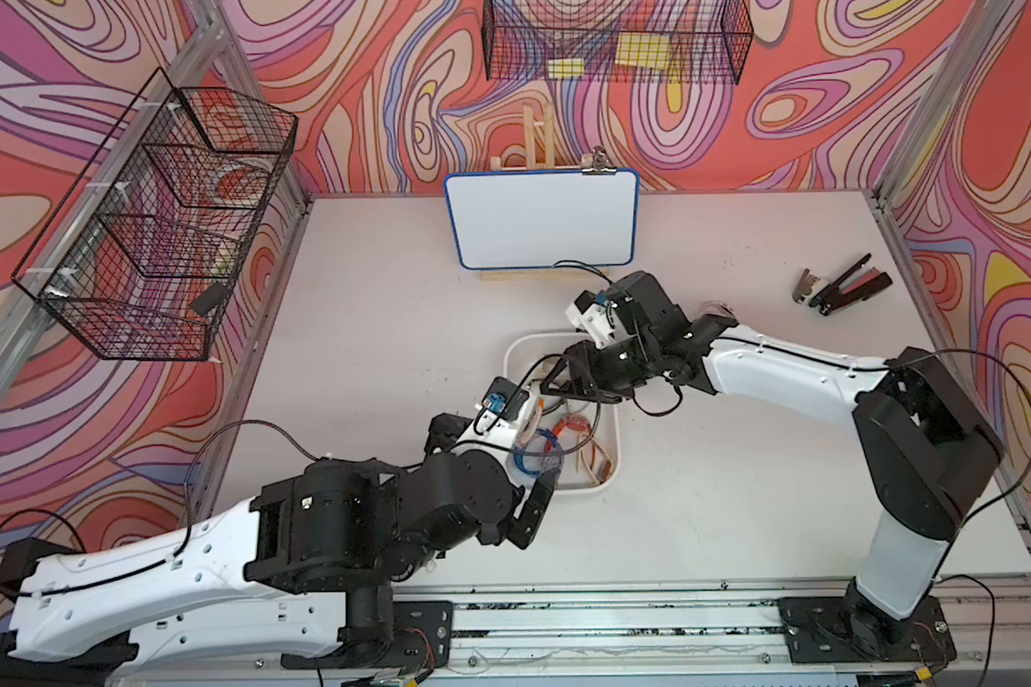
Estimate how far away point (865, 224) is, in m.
1.193
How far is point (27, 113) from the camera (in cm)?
63.9
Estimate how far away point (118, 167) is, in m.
0.732
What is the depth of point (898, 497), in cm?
50.0
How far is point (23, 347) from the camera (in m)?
0.615
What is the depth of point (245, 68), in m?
1.021
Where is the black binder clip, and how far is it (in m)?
(599, 166), 0.917 m
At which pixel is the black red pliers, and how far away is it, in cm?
(827, 295), 103.4 cm
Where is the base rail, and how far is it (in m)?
(702, 657), 0.742 m
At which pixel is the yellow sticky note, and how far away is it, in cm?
(651, 49), 91.3 cm
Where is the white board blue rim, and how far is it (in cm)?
(498, 219), 98.8 cm
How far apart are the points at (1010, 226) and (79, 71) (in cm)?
125.5
